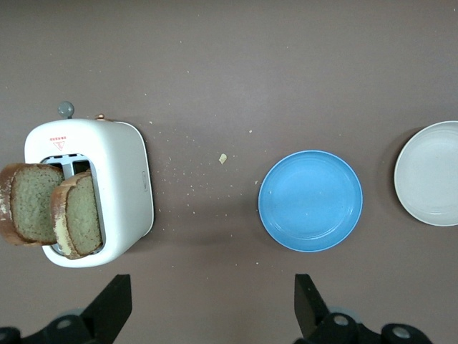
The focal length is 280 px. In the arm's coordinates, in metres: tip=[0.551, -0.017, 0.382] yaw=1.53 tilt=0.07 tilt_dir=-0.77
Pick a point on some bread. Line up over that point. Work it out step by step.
Bread: at (27, 184)
Going straight down, the gripper lands at: (236, 178)
Offset right in the picture ≈ -0.251 m
Offset up in the picture ≈ 0.030 m (measured parallel to the ground, though from here the point appears below the landing spot)
Picture right, in the arm's axes = (cos(yaw), sin(yaw)) = (cos(1.53), sin(1.53)) = (0.041, 0.999)
Picture up, in the arm's axes = (-sin(yaw), cos(yaw)) = (-0.999, 0.041)
Move = offset right × picture right + offset up × picture up = -0.251 × (0.041, 0.999) + 0.030 × (-0.999, 0.041) = (-0.040, -0.250) m
Target = tip + move = (0.551, -0.017) + (-0.040, -0.250) = (0.511, -0.267) m
Length of the move = √((-0.040)² + (-0.250)²) = 0.253 m
Already lined up (within 0.02 m)? 0.253 ≥ 0.02, so no
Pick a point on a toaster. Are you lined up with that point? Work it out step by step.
Toaster: at (105, 146)
Going straight down, the gripper lands at: (236, 178)
Offset right in the picture ≈ -0.182 m
Offset up in the picture ≈ 0.073 m
Picture right, in the arm's axes = (cos(yaw), sin(yaw)) = (cos(1.53), sin(1.53)) = (0.041, 0.999)
Picture up, in the arm's axes = (-sin(yaw), cos(yaw)) = (-0.999, 0.041)
Move = offset right × picture right + offset up × picture up = -0.182 × (0.041, 0.999) + 0.073 × (-0.999, 0.041) = (-0.080, -0.179) m
Target = tip + move = (0.551, -0.017) + (-0.080, -0.179) = (0.471, -0.196) m
Length of the move = √((-0.080)² + (-0.179)²) = 0.196 m
Lined up (within 0.02 m)? 0.196 ≥ 0.02, so no
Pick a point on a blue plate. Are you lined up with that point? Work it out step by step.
Blue plate: at (310, 193)
Going straight down, the gripper lands at: (236, 178)
Offset right in the picture ≈ 0.147 m
Offset up in the picture ≈ -0.033 m
Picture right, in the arm's axes = (cos(yaw), sin(yaw)) = (cos(1.53), sin(1.53)) = (0.041, 0.999)
Picture up, in the arm's axes = (-sin(yaw), cos(yaw)) = (-0.999, 0.041)
Move = offset right × picture right + offset up × picture up = 0.147 × (0.041, 0.999) + (-0.033) × (-0.999, 0.041) = (0.039, 0.145) m
Target = tip + move = (0.551, -0.017) + (0.039, 0.145) = (0.590, 0.128) m
Length of the move = √(0.039² + 0.145²) = 0.150 m
Lined up (within 0.02 m)? 0.150 ≥ 0.02, so no
